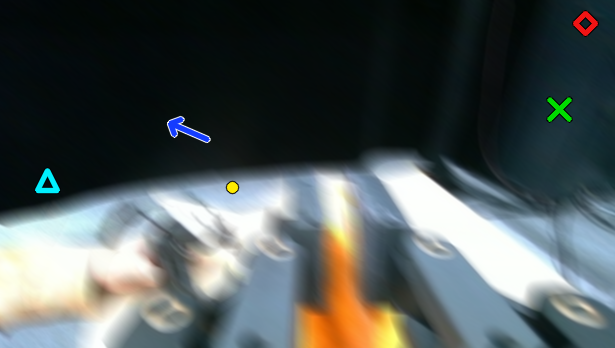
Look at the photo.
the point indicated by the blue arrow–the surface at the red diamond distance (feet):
5
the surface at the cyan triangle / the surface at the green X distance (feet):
7
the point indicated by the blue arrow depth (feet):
4
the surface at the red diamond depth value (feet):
4
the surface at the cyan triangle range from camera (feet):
4
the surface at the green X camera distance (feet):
4
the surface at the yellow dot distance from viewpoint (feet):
5
